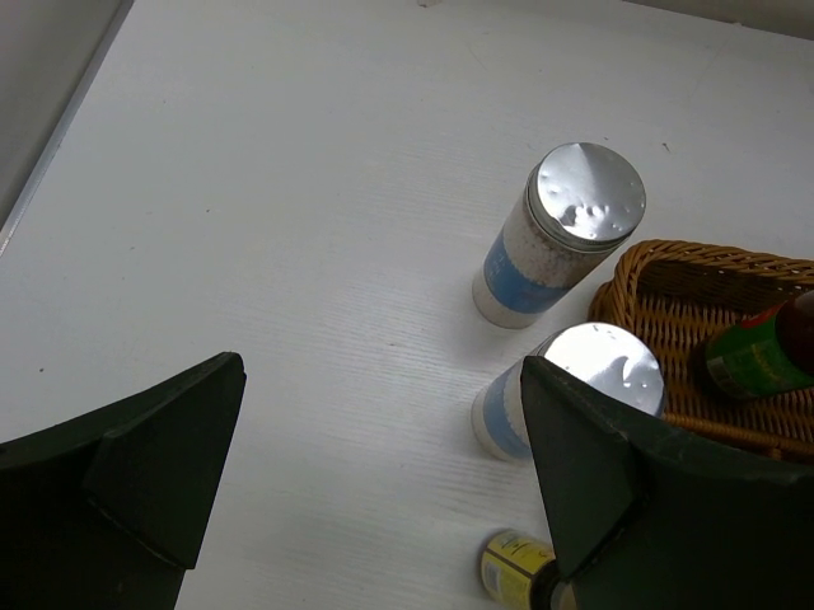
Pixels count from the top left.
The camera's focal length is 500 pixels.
the wicker tray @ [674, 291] offset from gripper (L/R): right by 0.215 meters
range to the tiny yellow brown-capped bottle @ [522, 577] from gripper tips: 0.168 meters
the wicker tray offset from fingertips along pointing direction: 0.169 meters
